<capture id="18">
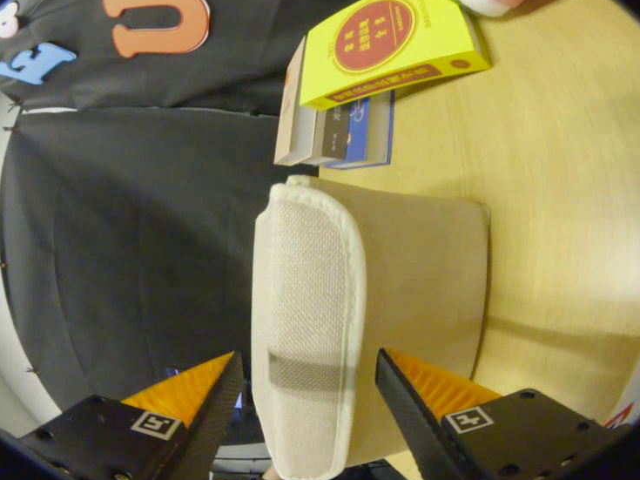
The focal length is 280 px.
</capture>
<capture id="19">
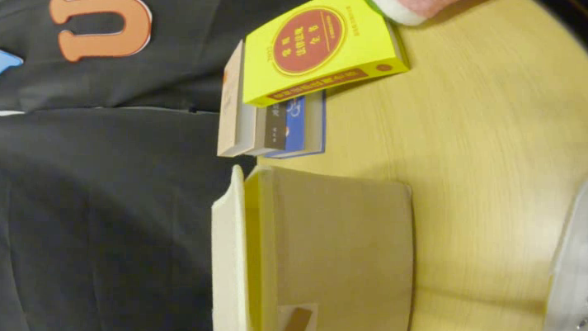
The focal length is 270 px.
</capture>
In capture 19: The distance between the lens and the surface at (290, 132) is 44.9 cm.
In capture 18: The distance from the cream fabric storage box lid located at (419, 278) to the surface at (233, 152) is 86.7 cm.
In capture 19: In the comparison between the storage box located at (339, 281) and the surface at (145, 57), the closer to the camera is the storage box located at (339, 281).
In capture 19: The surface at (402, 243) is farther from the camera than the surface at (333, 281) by 5.3 cm.
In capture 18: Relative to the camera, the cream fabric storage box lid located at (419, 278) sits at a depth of 16.6 cm.
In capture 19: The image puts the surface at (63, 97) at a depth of 71.3 cm.
